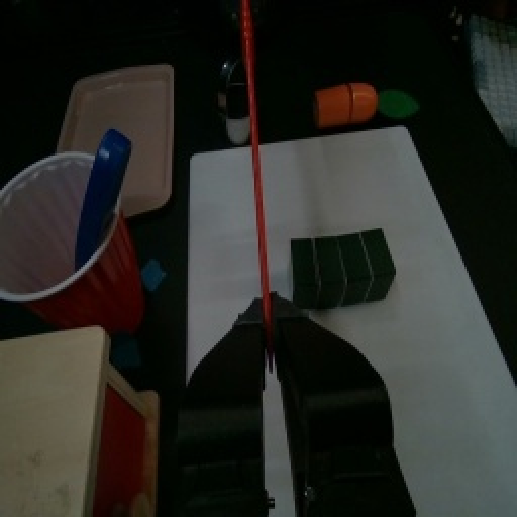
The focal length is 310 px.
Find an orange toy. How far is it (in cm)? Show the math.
Location: (348, 99)
Endpoints: (315, 108), (377, 100)
Apparent span = √((377 - 315)² + (108 - 100)²) = 63 px
True span ≈ 7.6 cm
Distance = focal length · true span / apparent span = 310 · 7.6 / 63 = 37.4 cm
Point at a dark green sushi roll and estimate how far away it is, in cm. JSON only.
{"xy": [340, 269], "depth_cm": 26.4}
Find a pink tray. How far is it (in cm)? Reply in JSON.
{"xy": [114, 112], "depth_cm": 43.1}
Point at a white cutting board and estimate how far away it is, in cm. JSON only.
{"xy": [402, 204], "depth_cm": 33.7}
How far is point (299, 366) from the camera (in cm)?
8.5
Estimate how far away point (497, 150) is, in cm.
36.5
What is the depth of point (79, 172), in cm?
24.1
